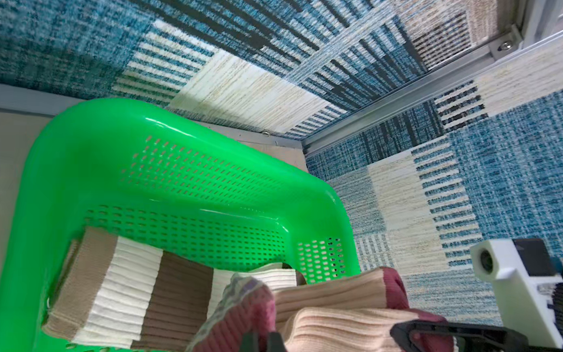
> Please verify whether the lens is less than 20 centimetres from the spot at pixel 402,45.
no
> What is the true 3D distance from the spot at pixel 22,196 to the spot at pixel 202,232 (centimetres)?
18.8 centimetres
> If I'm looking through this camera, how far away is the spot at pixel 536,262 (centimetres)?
22.9 centimetres
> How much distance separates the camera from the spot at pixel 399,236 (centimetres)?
51.5 centimetres
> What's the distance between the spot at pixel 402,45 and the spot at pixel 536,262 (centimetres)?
27.5 centimetres
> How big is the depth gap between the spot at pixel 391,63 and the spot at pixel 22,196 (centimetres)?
27.2 centimetres
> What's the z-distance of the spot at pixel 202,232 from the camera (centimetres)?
31.1 centimetres
